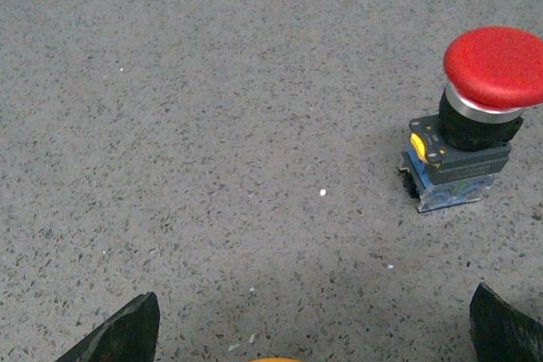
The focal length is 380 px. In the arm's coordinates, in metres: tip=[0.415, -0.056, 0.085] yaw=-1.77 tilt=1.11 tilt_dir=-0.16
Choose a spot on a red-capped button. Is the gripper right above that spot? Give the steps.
Red-capped button: pixel (502, 68)
Where the gripper would land: (305, 352)
Error right in the picture ~ 0.068 m
Error up in the picture ~ 0.073 m
Picture right, in the arm's axes = (cos(yaw), sin(yaw)) = (cos(-1.77), sin(-1.77)) = (-0.198, -0.980)
Picture up, in the arm's axes = (-sin(yaw), cos(yaw)) = (0.980, -0.198)
Move = error right * picture right + error up * picture up = 0.068 * (-0.198, -0.980) + 0.073 * (0.980, -0.198) = (0.058, -0.081) m
Target = tip + move = (0.415, -0.056) + (0.058, -0.081) = (0.473, -0.137) m
Distance to move = sqrt(0.058**2 + (-0.081)**2) = 0.100 m
Lined up (within 0.02 m)? 0.100 >= 0.02, so no
